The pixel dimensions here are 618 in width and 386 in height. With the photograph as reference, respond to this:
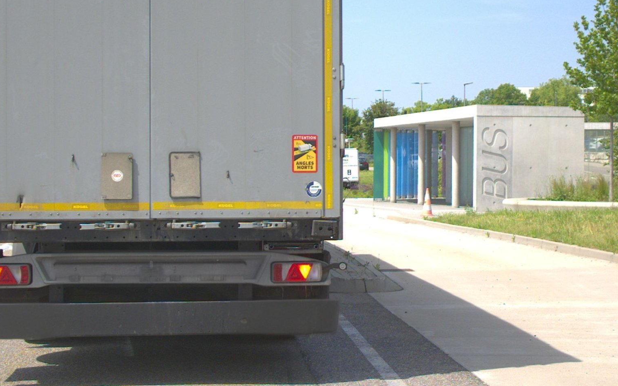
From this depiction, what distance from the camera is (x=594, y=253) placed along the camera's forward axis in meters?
22.5

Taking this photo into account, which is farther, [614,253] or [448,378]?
[614,253]

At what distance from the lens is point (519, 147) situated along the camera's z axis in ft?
132

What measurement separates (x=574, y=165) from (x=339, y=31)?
32.4m

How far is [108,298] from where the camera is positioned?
32.4 ft

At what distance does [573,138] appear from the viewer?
133 ft

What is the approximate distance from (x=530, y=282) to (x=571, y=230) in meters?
9.21

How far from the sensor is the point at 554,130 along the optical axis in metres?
40.5

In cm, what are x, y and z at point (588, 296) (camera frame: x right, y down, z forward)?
(317, 117, 1578)

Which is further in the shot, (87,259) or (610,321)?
(610,321)

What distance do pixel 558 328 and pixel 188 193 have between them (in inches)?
198

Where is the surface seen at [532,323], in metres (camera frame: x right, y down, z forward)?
(2.12, 1.23, 13.22)

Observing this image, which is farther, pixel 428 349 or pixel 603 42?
pixel 603 42

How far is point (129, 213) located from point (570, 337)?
16.2 ft

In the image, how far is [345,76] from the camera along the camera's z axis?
355 inches

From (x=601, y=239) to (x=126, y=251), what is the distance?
12.9 m

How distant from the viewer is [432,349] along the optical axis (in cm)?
1133

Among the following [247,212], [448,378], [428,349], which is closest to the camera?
[247,212]

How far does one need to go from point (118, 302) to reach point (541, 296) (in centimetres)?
725

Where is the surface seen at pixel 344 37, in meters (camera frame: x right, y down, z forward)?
(0.23, -1.00, 9.00)

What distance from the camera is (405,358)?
35.3 ft

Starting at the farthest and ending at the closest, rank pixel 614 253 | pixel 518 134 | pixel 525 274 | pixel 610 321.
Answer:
1. pixel 518 134
2. pixel 614 253
3. pixel 525 274
4. pixel 610 321

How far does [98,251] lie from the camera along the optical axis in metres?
11.5
